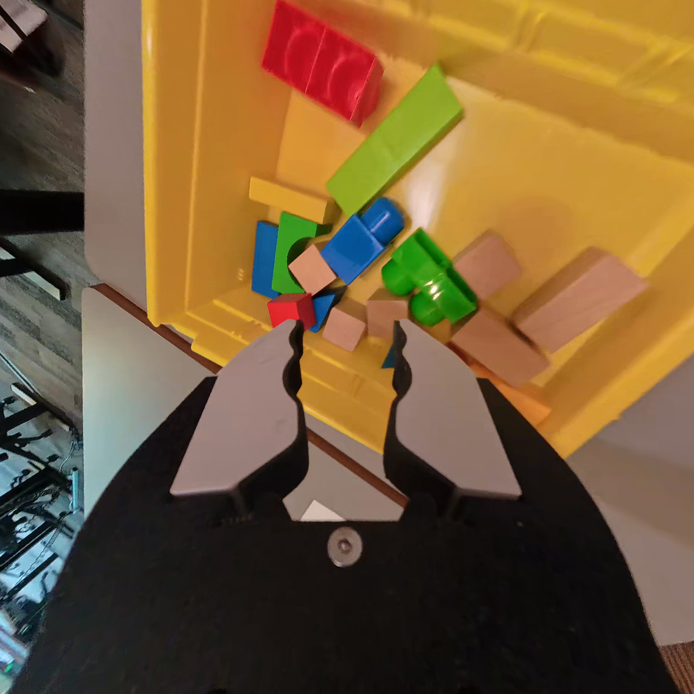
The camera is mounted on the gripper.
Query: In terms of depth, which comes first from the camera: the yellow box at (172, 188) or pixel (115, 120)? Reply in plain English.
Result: Of the two, the yellow box at (172, 188) and pixel (115, 120), the one nearest the camera is the yellow box at (172, 188).
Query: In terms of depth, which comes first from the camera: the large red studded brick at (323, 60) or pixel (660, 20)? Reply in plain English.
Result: Of the two, the large red studded brick at (323, 60) and pixel (660, 20), the one nearest the camera is pixel (660, 20).
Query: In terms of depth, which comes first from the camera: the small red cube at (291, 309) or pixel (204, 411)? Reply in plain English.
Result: Of the two, the small red cube at (291, 309) and pixel (204, 411), the one nearest the camera is pixel (204, 411).
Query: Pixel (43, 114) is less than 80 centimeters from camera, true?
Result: no
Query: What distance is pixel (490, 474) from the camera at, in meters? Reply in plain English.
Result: The camera is separated from pixel (490, 474) by 0.064 meters.
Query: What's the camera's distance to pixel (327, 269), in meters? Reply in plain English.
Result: The depth of pixel (327, 269) is 0.216 meters.
